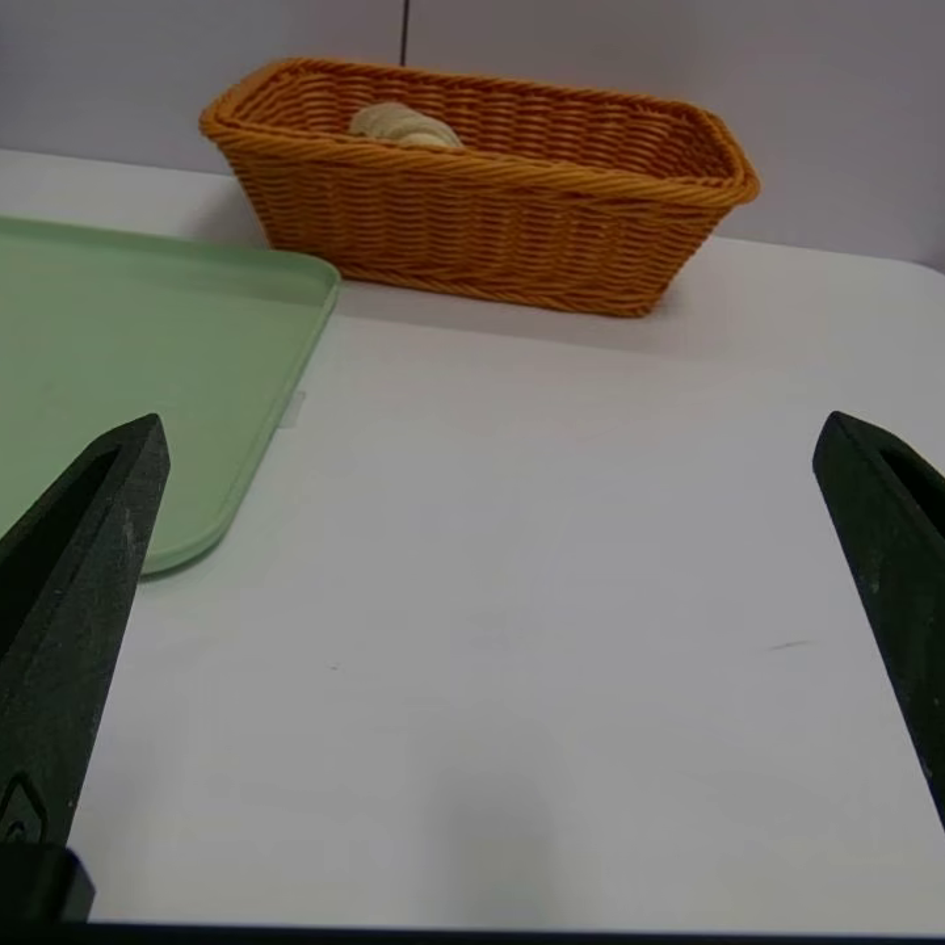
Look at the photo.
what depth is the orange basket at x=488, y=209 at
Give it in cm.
44.1 centimetres.
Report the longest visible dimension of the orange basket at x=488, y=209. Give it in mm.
261 millimetres.
